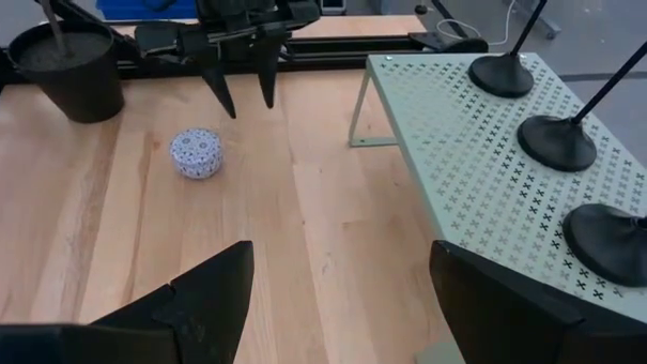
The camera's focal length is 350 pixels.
For a straight-on approach to the thin stem @ [576, 118], shift the end effector 224 millimeters to the right and 13 millimeters up.
Along the gripper's pointing direction, the thin stem @ [576, 118] lies ahead of the fingertips by 206 millimeters.
